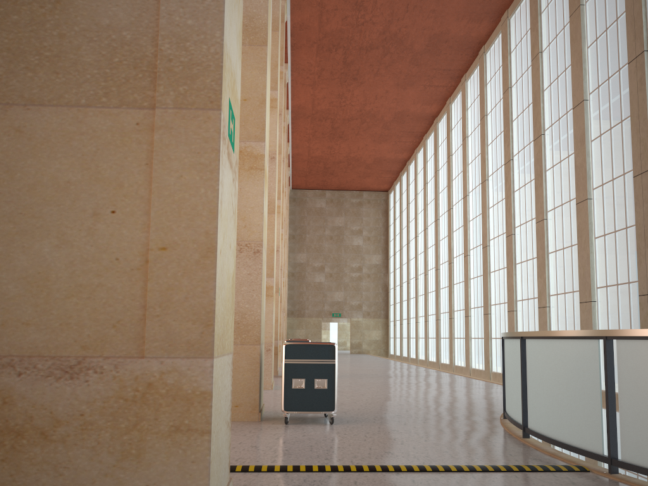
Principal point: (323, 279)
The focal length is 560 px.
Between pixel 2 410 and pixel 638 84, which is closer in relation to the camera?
pixel 2 410

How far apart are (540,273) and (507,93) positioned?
9394mm

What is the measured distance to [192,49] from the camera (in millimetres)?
4743

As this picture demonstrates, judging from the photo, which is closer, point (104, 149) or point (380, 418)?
point (104, 149)

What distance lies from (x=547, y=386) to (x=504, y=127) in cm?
2124

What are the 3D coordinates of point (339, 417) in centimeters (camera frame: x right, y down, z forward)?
(32, 284, 1156)

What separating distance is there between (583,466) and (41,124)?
23.5 feet

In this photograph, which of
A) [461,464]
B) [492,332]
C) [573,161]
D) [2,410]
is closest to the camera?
[2,410]

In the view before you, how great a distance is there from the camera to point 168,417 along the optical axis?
4.42 metres

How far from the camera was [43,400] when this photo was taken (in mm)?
4384

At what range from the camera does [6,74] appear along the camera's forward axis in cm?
466

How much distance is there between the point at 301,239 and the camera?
194ft

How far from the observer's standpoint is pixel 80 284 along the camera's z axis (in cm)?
452

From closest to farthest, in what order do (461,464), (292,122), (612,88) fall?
(461,464) < (612,88) < (292,122)

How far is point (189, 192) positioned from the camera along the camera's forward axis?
15.1ft

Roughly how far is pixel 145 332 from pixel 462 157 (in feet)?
105

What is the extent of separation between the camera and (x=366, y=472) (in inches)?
269

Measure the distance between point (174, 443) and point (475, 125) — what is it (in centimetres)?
3060

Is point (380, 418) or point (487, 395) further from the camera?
point (487, 395)

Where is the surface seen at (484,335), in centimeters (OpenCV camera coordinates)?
(834, 288, 2913)

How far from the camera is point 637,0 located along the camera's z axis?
54.0 feet

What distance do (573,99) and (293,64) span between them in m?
17.4

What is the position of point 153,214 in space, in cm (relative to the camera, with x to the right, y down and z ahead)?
(-140, -54, 458)
